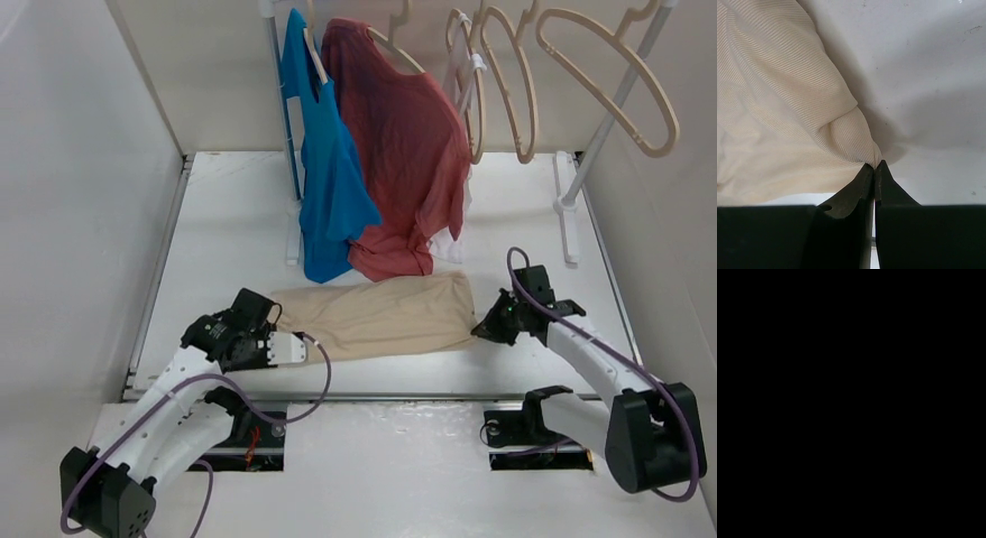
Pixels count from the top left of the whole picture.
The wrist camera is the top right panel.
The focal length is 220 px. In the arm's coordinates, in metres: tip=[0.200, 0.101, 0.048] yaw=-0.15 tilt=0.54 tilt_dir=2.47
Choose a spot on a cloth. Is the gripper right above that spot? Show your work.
Cloth: pixel (777, 112)
Where the gripper would land: (892, 145)
Offset right in the image: about -0.086 m
Offset up in the image: about 0.020 m
Image right, in the arm's axes = (cos(yaw), sin(yaw)) = (cos(-0.15), sin(-0.15)) = (0.989, -0.149)
Image up, in the arm's axes = (-sin(yaw), cos(yaw)) = (0.149, 0.989)
Move = offset right * image right + offset up * image up = -0.086 * (0.989, -0.149) + 0.020 * (0.149, 0.989) = (-0.082, 0.033) m
Target = tip + move = (0.200, 0.101) + (-0.082, 0.033) = (0.118, 0.134) m
Length of the move = sqrt((-0.082)^2 + 0.033^2) = 0.088 m
Lined up (within 0.02 m)? 0.088 >= 0.02, so no
